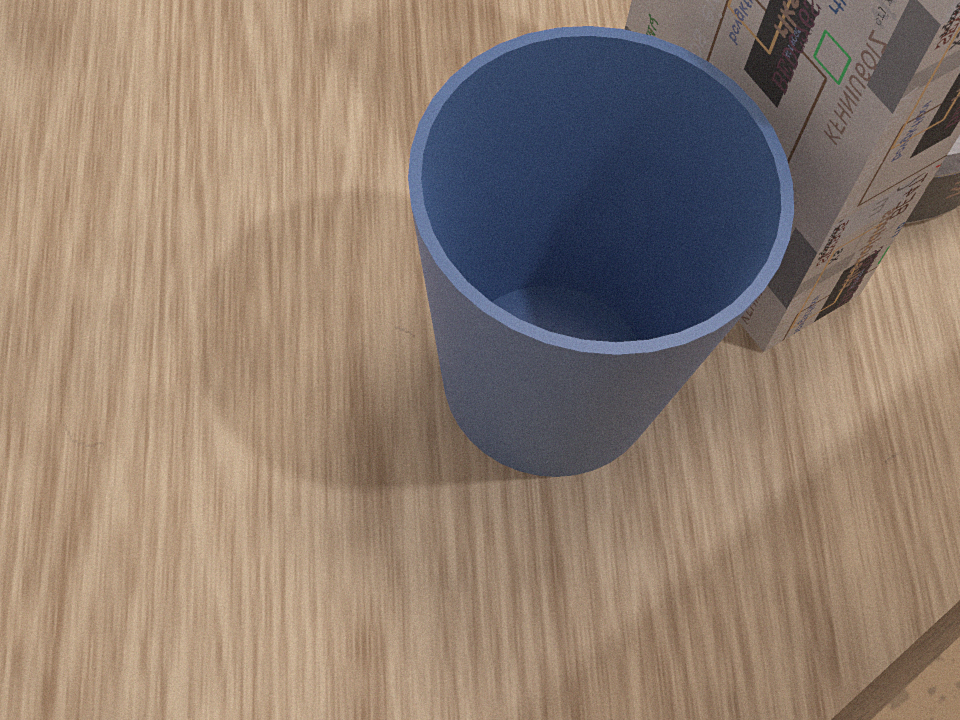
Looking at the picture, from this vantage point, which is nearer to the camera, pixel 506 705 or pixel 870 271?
pixel 506 705

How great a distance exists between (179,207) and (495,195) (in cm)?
10.9

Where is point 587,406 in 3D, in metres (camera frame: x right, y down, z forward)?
(0.026, 0.011, 0.361)

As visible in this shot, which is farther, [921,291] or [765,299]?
[921,291]

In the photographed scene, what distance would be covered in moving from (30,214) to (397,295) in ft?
0.372

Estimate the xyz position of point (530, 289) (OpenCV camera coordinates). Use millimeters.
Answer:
(15, -21, 446)

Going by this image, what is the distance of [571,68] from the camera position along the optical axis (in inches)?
14.63

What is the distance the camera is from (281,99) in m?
0.475

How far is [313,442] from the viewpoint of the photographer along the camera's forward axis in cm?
42.3

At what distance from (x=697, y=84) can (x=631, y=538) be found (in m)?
0.129

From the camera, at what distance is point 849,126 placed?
35.5 centimetres

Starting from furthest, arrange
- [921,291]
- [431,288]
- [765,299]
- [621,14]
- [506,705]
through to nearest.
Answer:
[621,14]
[921,291]
[765,299]
[506,705]
[431,288]

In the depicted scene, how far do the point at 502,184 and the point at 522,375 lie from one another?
0.072 meters

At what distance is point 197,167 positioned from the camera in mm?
461

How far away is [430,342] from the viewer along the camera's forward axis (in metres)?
0.440

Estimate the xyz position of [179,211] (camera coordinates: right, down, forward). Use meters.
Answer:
(-0.091, -0.045, 0.454)

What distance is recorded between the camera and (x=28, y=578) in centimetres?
40.0

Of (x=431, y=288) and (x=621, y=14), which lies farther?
(x=621, y=14)

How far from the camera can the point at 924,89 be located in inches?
13.29

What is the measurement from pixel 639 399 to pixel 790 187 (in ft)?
0.203

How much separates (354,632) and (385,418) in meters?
0.063

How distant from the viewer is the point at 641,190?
0.403m

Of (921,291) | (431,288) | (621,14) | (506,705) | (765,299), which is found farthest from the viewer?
(621,14)
